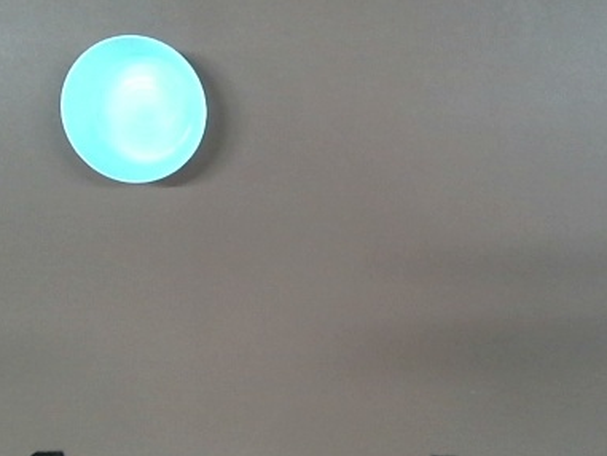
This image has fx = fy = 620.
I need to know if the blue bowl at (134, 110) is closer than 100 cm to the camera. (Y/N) Y
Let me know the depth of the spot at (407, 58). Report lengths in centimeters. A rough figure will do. 55
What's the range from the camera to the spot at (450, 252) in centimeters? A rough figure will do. 58
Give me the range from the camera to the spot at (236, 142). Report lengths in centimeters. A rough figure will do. 56
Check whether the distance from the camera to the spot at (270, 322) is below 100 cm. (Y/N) Y
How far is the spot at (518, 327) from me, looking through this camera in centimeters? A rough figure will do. 59
